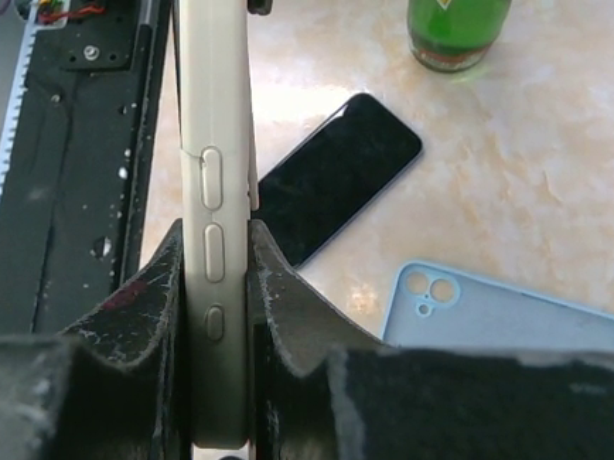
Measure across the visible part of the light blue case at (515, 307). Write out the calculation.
True size ≈ 13.4 cm
Endpoints: (389, 303), (597, 310)
Apparent size = √((597 − 389)² + (310 − 303)²) = 208 px
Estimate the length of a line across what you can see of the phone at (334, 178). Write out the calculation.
True size ≈ 6.8 cm
Endpoints: (302, 143), (361, 208)
Apparent size = √((361 − 302)² + (208 − 143)²) = 88 px
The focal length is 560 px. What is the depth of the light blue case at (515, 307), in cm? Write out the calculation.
Depth = focal length × true size ÷ apparent size = 560 × 13.4 ÷ 208 = 36.1 cm
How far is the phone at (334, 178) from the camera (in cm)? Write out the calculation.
Depth = focal length × true size ÷ apparent size = 560 × 6.8 ÷ 88 = 43.3 cm
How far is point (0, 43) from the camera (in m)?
0.547
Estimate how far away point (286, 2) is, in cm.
49.6
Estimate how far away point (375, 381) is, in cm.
3.3
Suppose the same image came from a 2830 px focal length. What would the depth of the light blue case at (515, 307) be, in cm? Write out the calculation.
Depth = focal length × true size ÷ apparent size = 2830 × 13.4 ÷ 208 = 182.3 cm
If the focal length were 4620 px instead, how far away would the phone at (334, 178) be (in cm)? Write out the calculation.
Depth = focal length × true size ÷ apparent size = 4620 × 6.8 ÷ 88 = 357.0 cm
